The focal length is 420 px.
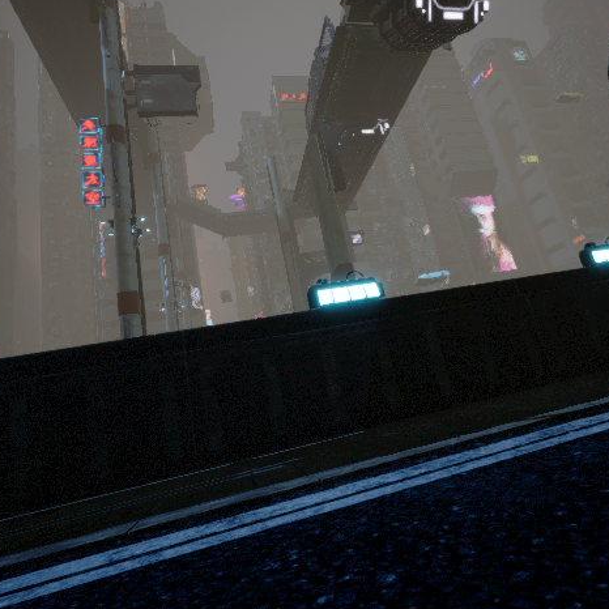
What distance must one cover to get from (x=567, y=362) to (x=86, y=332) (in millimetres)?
89034

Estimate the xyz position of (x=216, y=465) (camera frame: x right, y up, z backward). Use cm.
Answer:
(-118, -218, -600)

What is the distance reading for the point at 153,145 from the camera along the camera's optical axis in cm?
3868

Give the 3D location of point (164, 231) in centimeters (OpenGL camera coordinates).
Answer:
(-1195, 641, -3677)

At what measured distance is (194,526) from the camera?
109 inches

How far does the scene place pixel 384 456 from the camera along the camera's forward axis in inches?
133

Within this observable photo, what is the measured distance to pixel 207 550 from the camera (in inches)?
79.8

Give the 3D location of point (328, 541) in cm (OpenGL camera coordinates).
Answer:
(11, -94, -173)

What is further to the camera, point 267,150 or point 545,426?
point 267,150

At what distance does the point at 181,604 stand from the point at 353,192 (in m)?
33.4

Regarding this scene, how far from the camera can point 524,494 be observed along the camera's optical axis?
1.71 metres

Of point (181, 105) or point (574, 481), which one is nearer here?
point (574, 481)

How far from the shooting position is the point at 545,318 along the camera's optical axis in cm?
738

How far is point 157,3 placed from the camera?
72.8 meters

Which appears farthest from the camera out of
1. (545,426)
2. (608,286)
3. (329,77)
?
(329,77)

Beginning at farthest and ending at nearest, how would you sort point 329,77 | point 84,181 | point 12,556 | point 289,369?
1. point 329,77
2. point 84,181
3. point 289,369
4. point 12,556

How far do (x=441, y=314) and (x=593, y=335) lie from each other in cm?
307

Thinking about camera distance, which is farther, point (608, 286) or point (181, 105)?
point (181, 105)

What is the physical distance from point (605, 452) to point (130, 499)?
4.32 meters

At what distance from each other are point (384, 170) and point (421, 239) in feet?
49.0

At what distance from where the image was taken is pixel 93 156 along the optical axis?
21664 mm

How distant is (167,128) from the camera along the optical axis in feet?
221

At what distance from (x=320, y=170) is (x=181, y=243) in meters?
34.7
